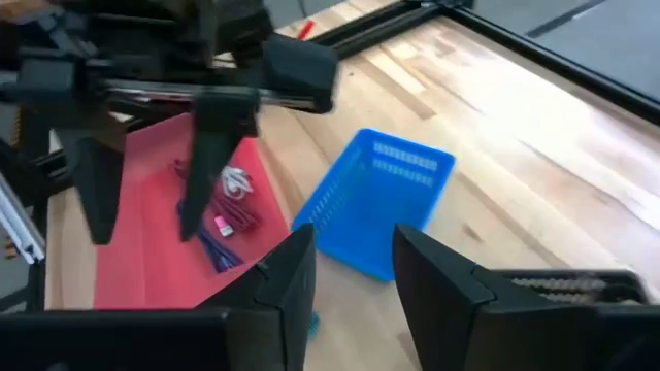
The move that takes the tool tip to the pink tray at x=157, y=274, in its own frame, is 20.7 centimetres to the left, 17.6 centimetres down and 22.4 centimetres forward.
